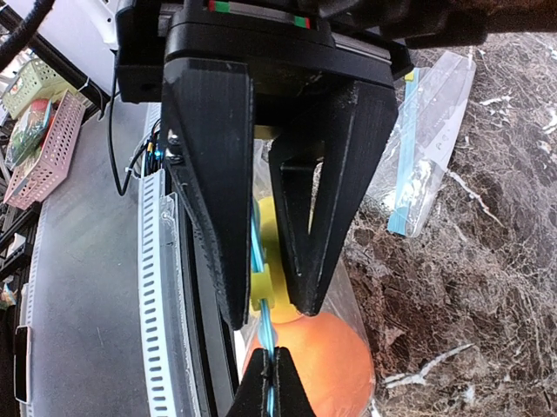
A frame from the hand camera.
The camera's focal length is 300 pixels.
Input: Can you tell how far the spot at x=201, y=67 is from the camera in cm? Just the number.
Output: 6.3
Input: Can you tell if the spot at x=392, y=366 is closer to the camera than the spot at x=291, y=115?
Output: no
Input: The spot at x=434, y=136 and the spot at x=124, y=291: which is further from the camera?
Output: spot at x=124, y=291
